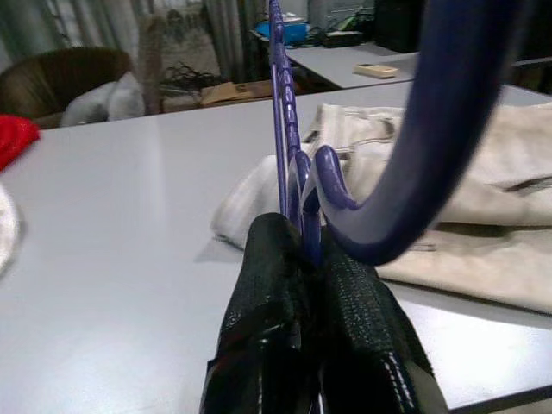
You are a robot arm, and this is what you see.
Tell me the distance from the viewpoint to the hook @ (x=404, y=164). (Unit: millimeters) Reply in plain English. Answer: The hook @ (x=404, y=164) is at a depth of 53 millimeters.
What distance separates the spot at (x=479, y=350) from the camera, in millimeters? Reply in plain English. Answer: The camera is separated from the spot at (x=479, y=350) by 227 millimeters.
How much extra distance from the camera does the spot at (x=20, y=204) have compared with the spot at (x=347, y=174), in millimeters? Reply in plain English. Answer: Along the depth axis, the spot at (x=20, y=204) lies beyond the spot at (x=347, y=174) by 116 millimeters.
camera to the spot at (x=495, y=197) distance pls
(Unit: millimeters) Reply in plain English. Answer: The camera sees the spot at (x=495, y=197) at a depth of 299 millimeters.
